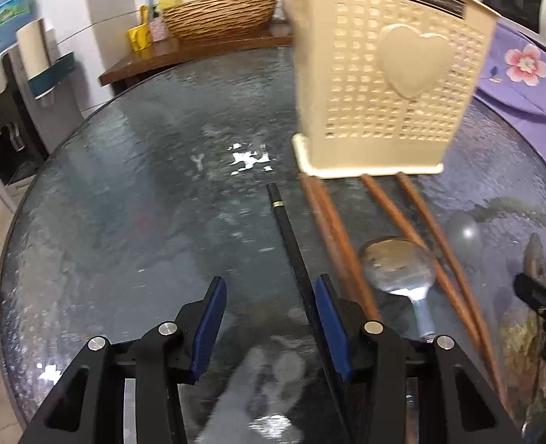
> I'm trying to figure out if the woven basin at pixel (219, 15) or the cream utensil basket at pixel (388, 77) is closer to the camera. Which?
cream utensil basket
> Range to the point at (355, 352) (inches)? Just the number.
2.7
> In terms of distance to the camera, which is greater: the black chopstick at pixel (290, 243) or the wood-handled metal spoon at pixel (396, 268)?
black chopstick
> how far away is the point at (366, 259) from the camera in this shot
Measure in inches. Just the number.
5.5
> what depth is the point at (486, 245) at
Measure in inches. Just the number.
5.6
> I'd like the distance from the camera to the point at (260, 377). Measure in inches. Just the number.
4.3
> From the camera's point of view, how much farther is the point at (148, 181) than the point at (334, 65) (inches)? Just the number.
3.2
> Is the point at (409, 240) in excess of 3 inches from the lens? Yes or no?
Yes.
